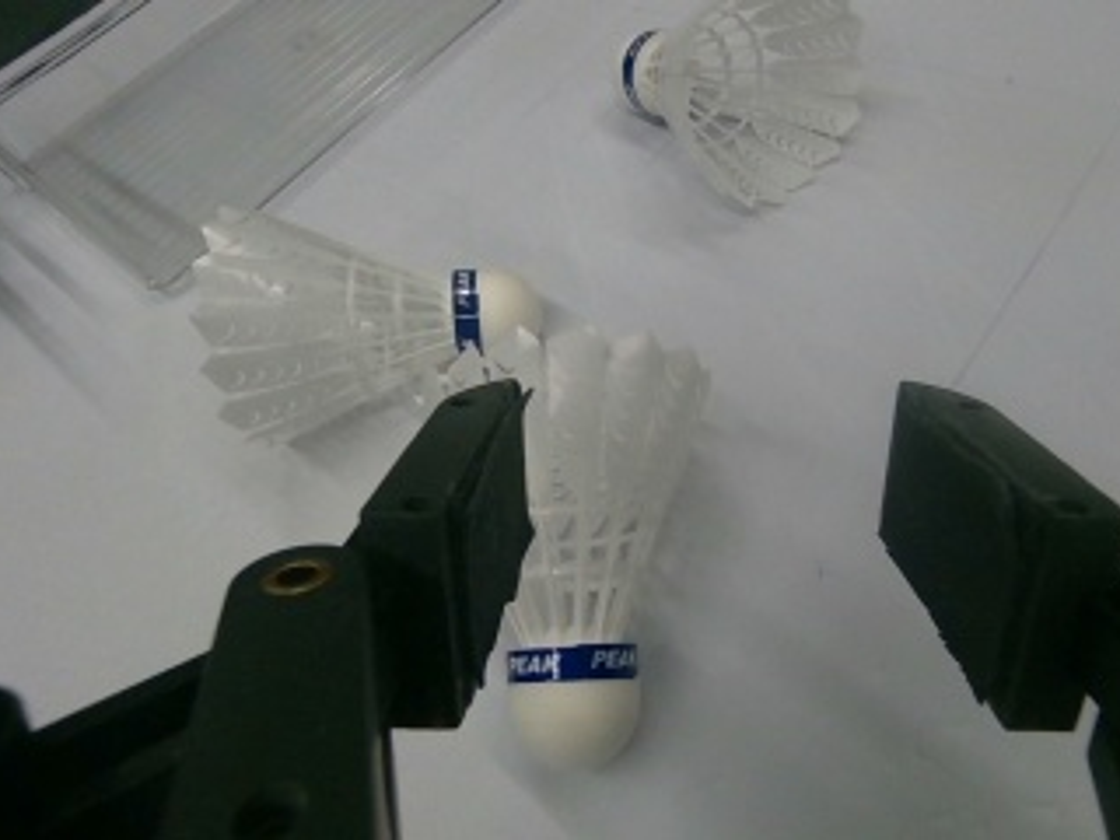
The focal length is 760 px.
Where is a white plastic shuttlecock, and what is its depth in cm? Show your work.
Position in the image: (743, 78)
Edge pixels: (628, 103), (855, 103)
Apparent span = 855 - 628 = 227 px
Actual span ≈ 7.2 cm
Depth = focal length × actual span / apparent span = 760 × 7.2 / 227 = 24.1 cm
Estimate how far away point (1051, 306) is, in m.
0.19
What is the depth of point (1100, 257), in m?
0.19
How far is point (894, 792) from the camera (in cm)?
13.9
